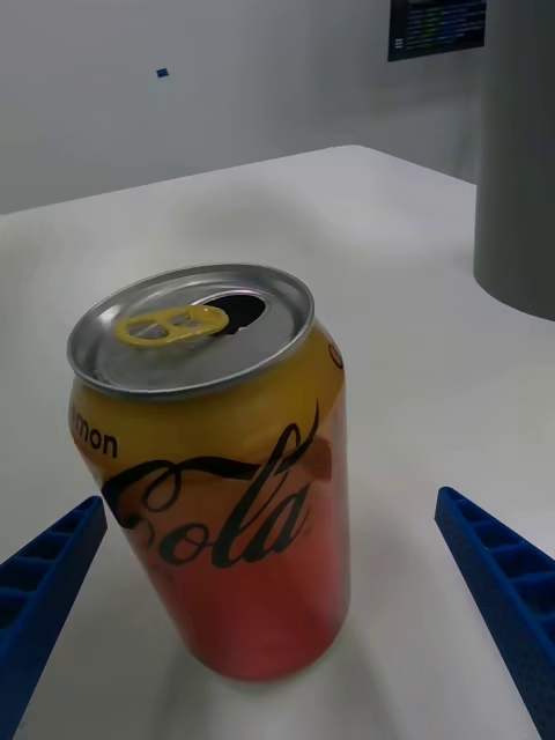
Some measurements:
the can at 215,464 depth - 8.6cm.
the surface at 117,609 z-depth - 16.9cm.
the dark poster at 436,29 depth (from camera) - 116.8cm.
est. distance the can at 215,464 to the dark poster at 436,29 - 148.2cm.
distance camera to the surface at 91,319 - 10.5cm.
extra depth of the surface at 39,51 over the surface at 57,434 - 85.0cm.
